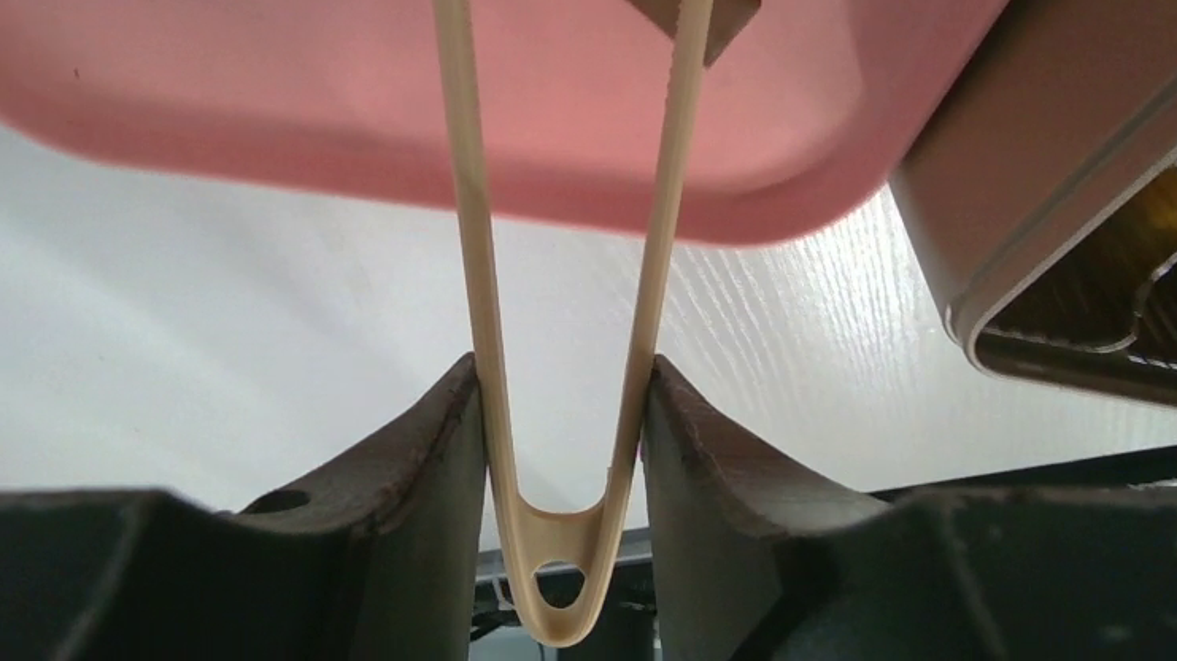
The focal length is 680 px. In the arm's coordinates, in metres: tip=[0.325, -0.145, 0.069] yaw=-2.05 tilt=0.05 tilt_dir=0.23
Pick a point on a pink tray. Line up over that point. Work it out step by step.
Pink tray: at (191, 34)
Going straight down, the gripper lands at: (571, 218)
Offset right in the image ≈ -0.087 m
Offset up in the image ≈ 0.047 m
Image right, in the arm's axes = (cos(yaw), sin(yaw)) = (cos(-2.05), sin(-2.05)) = (-0.461, -0.887)
Image up, in the arm's axes = (-sin(yaw), cos(yaw)) = (0.887, -0.461)
Move = offset right · image right + offset up · image up = -0.087 · (-0.461, -0.887) + 0.047 · (0.887, -0.461) = (0.082, 0.056) m
New position = tip + move = (0.325, -0.145) + (0.082, 0.056) = (0.407, -0.089) m
Length of the move = √(0.082² + 0.056²) = 0.099 m
Lined up before moving (within 0.02 m)? 0.099 ≥ 0.02, so no
